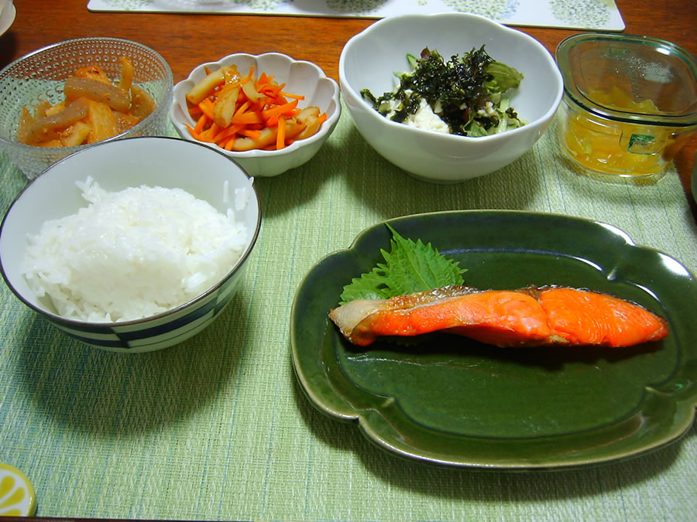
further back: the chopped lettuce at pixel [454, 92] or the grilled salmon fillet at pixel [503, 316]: chopped lettuce
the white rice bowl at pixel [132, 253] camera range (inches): 11.2
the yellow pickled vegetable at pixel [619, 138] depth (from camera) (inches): 15.0
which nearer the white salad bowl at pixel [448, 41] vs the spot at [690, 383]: spot at [690, 383]
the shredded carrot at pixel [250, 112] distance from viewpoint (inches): 14.9
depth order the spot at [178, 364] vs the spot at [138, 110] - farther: spot at [138, 110]
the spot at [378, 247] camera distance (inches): 13.5
